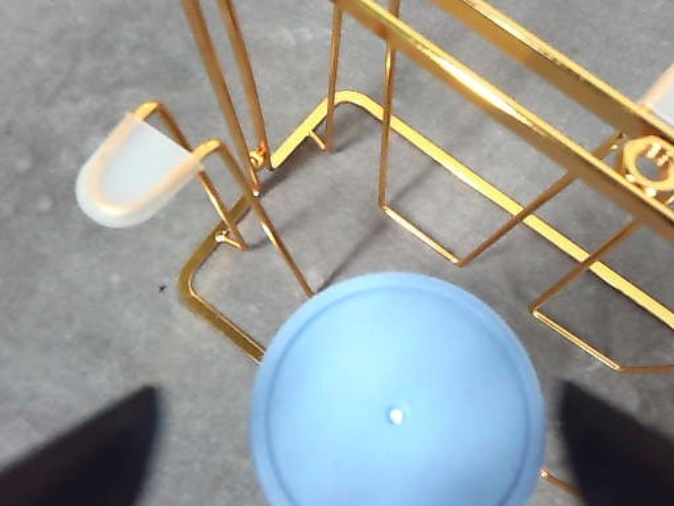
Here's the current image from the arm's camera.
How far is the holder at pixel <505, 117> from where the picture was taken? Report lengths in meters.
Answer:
0.098 meters
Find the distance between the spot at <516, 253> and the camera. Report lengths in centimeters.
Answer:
26.8 centimeters
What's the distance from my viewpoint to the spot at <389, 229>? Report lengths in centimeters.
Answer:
27.3 centimeters
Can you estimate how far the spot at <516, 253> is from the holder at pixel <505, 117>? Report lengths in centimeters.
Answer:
18.0 centimeters
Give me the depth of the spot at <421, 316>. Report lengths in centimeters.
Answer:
11.7 centimeters
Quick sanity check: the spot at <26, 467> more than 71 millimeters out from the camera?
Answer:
yes
